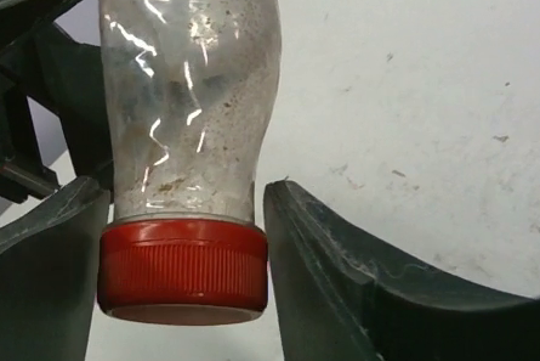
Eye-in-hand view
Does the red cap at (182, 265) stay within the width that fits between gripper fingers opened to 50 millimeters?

Yes

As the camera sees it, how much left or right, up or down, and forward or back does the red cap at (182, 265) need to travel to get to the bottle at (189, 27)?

Right 1 millimeter, up 52 millimeters, forward 17 millimeters

